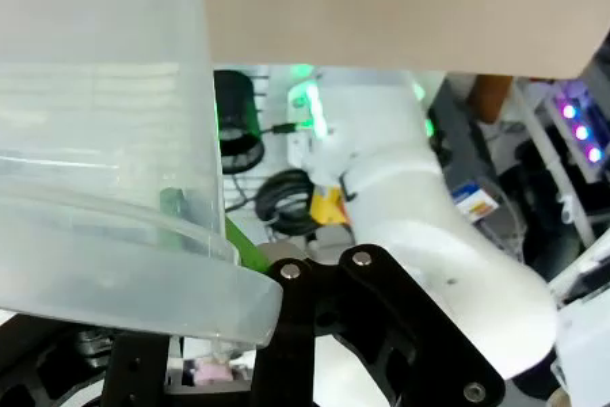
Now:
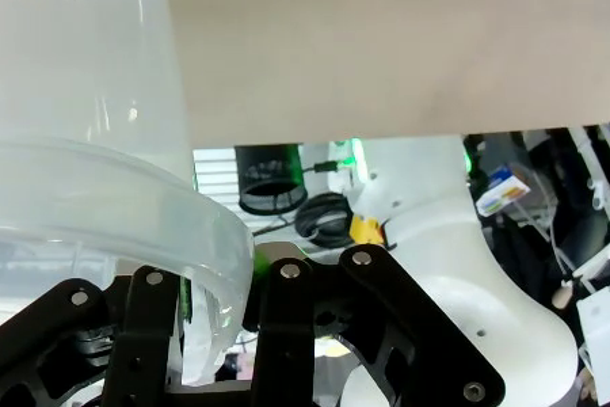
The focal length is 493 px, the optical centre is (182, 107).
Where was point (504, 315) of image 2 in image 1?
[472, 261]
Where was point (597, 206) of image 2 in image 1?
[566, 220]
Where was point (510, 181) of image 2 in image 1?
[477, 195]
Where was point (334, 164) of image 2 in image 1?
[292, 126]
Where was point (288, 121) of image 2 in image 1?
[240, 33]
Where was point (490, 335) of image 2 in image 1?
[459, 284]
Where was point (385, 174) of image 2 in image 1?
[344, 128]
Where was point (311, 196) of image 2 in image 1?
[269, 159]
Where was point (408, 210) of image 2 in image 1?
[367, 159]
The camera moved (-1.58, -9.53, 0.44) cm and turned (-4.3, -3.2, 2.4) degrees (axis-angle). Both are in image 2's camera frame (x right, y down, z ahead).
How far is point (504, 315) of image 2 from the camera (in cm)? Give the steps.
In image 1: (472, 261)
Lens distortion: too large to triangulate
Estimated depth ≈ 36.0 cm
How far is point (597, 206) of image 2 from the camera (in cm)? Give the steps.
In image 1: (566, 220)
Lens distortion: too large to triangulate
Estimated depth ≈ 112.6 cm
